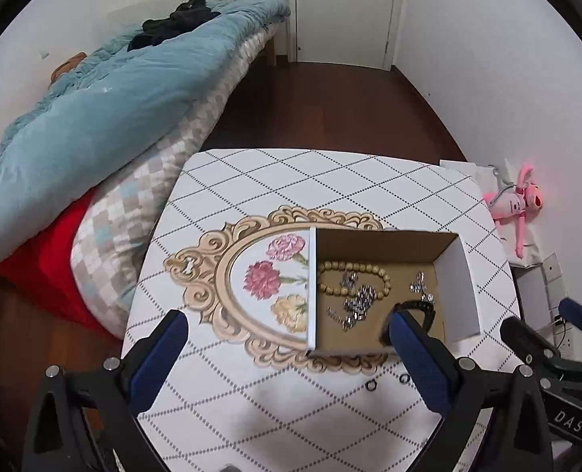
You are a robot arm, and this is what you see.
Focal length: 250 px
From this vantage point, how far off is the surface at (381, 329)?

248 millimetres

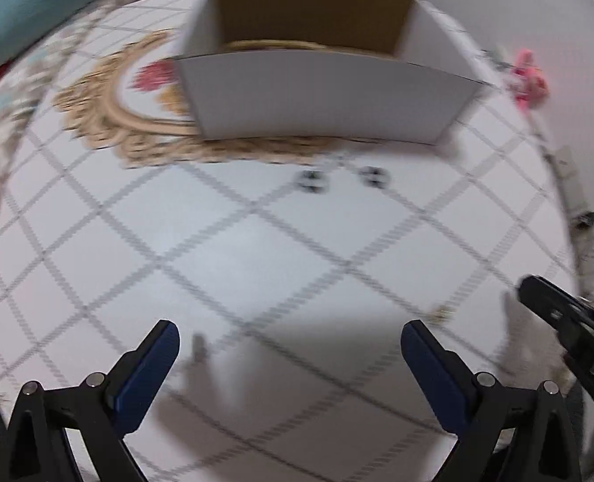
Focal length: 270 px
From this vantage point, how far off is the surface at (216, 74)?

113 millimetres

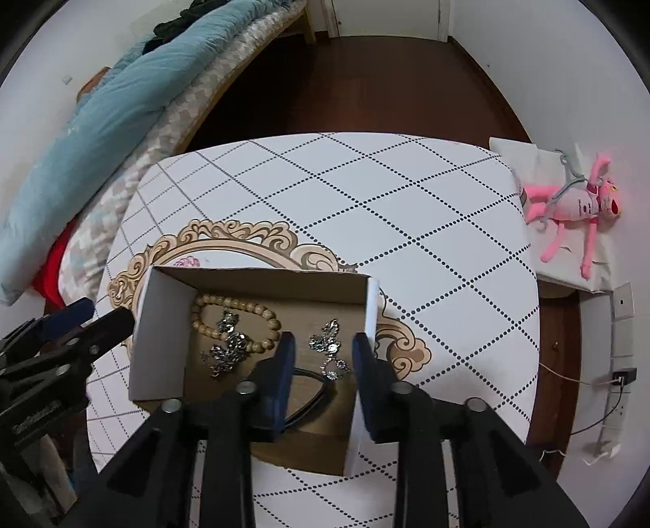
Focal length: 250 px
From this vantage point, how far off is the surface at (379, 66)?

1014 millimetres

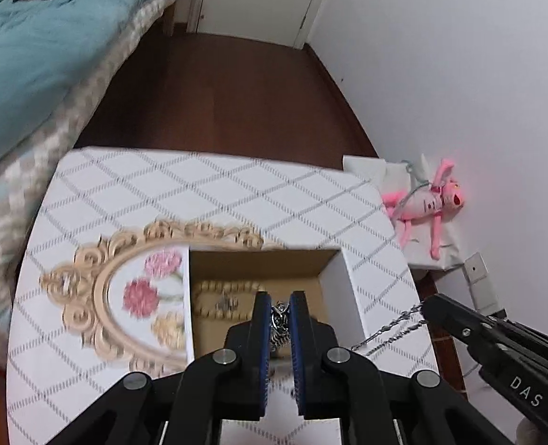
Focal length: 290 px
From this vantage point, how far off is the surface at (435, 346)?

843 millimetres

